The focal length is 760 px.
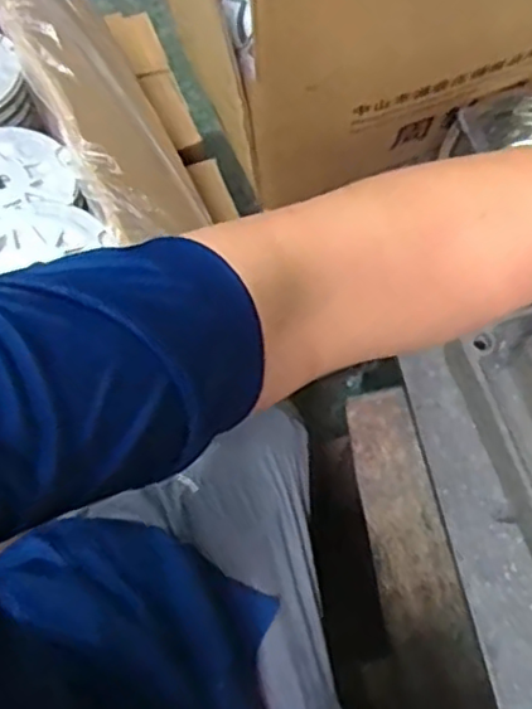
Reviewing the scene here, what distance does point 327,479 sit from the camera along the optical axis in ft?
4.249

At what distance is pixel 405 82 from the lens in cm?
65.4

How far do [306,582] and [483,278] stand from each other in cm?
42.0

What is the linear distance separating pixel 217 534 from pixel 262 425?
11.8cm

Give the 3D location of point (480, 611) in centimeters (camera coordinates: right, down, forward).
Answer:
(17.5, 20.4, 65.2)

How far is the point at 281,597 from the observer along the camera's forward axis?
26.09 inches

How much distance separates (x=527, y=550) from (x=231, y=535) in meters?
0.248

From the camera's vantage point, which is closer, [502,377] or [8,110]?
[502,377]

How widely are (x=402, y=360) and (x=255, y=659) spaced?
0.273 m

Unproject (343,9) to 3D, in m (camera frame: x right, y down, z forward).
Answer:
(0.059, -0.264, 0.550)

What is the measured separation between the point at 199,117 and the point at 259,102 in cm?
107.2

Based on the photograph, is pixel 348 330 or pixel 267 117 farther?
pixel 267 117

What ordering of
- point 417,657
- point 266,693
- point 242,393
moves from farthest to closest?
point 417,657, point 266,693, point 242,393

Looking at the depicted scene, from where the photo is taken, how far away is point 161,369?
281 millimetres

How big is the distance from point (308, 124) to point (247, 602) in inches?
16.14

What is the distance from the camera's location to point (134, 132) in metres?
0.689

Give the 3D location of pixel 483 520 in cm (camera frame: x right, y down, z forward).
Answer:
(18.5, 13.8, 66.9)

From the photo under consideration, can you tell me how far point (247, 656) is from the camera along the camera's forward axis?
62.4 cm

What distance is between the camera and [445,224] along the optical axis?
32.5cm

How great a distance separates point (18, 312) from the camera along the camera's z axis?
10.53 inches

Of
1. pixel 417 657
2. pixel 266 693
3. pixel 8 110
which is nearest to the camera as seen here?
pixel 266 693

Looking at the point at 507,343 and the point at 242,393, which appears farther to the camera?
the point at 507,343

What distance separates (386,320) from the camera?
34.4 centimetres
